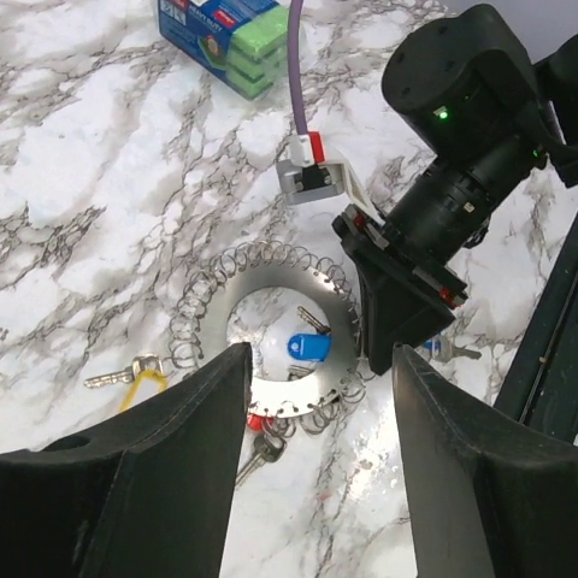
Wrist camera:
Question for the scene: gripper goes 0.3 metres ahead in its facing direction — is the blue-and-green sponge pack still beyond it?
yes
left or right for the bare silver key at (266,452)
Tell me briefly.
I'm going with left.
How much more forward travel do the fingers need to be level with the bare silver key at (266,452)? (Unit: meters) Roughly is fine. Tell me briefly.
I'd say 0.05 metres.
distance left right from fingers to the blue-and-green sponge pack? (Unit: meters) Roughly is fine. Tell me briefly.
About 0.09 metres left, I think.
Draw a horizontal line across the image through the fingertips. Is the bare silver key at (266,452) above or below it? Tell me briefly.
In the image, the bare silver key at (266,452) is below the fingertips.
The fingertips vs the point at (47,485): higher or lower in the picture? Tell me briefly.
In the picture, the fingertips appear higher than the point at (47,485).
